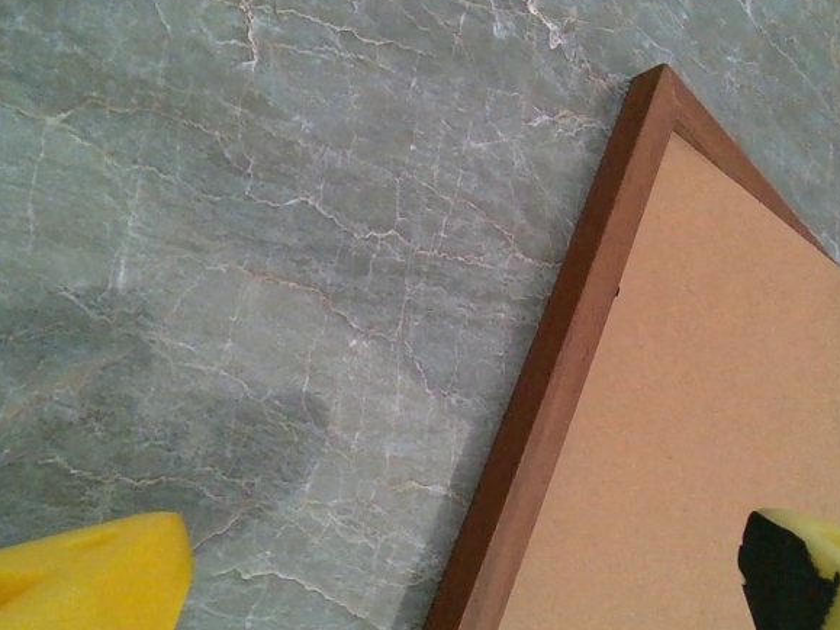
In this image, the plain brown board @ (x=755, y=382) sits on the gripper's right.
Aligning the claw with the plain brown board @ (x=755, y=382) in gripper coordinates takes 5 inches to the right and 2 inches down.
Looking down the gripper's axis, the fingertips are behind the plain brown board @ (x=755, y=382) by 6 inches.
